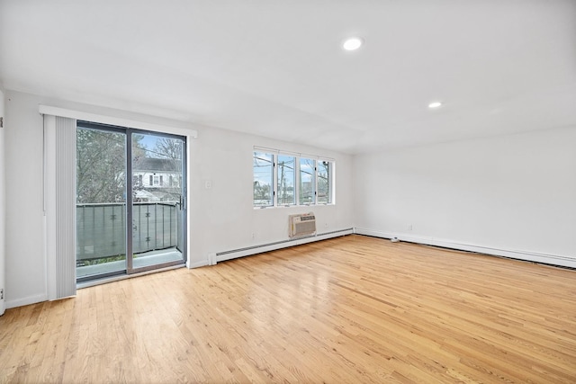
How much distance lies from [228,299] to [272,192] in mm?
2645

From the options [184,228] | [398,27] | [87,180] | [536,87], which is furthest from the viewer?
[184,228]

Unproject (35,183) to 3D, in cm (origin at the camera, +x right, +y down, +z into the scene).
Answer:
(-277, -9, 252)

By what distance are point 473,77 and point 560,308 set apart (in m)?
2.57

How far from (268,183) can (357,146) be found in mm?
2385

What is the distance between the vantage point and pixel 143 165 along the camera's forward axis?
3383 millimetres

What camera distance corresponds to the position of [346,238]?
19.6 ft

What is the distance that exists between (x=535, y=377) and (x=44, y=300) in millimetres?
4439

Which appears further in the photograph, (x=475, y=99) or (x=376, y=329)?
(x=475, y=99)

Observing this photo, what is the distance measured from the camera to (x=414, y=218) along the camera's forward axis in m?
5.45

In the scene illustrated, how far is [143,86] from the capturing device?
2.45 meters

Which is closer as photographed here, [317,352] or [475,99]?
[317,352]

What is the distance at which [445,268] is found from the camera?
365cm

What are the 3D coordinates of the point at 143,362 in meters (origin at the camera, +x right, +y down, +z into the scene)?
(-1.02, 1.21, 1.63)

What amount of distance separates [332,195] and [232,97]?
408cm

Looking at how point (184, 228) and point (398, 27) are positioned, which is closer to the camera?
point (398, 27)

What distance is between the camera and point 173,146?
3672 mm

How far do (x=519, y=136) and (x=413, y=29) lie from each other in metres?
4.16

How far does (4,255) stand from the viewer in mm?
2312

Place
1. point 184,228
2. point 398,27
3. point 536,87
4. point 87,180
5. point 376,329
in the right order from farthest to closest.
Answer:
point 184,228
point 87,180
point 536,87
point 376,329
point 398,27

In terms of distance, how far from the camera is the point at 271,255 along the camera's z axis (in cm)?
439

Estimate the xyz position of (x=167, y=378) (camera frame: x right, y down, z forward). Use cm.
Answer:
(-78, 121, 149)

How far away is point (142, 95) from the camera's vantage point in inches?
105
